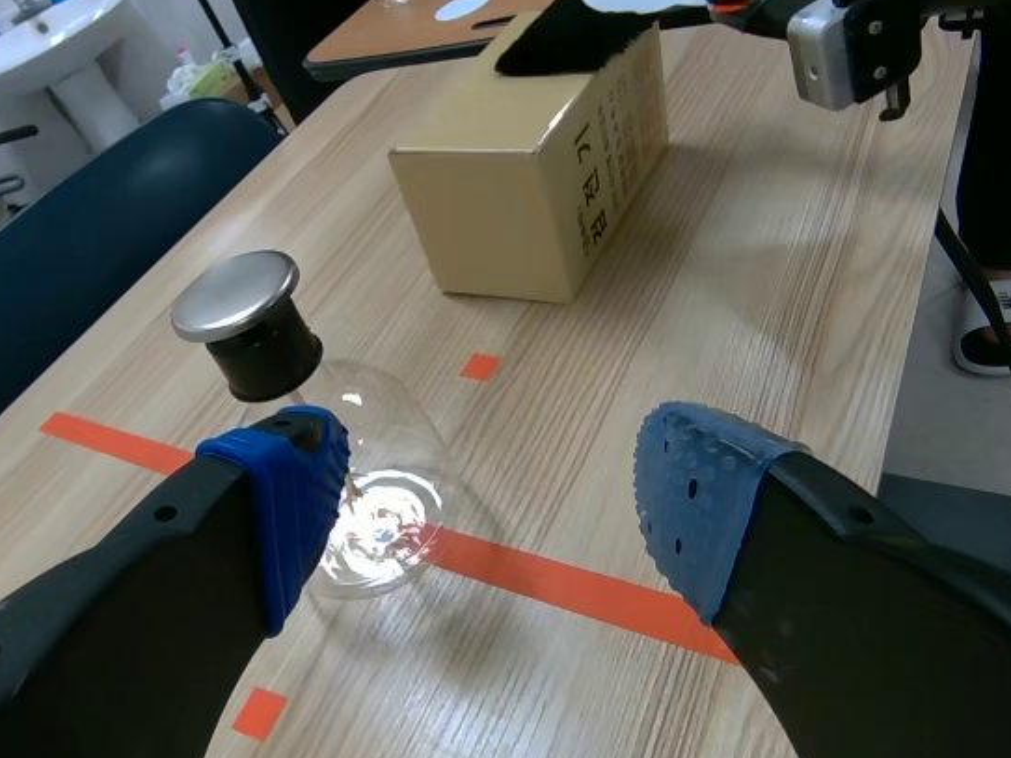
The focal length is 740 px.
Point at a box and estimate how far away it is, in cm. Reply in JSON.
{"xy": [522, 174], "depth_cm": 38.2}
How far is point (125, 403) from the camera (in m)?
0.523
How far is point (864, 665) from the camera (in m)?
0.086
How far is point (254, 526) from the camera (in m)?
0.111
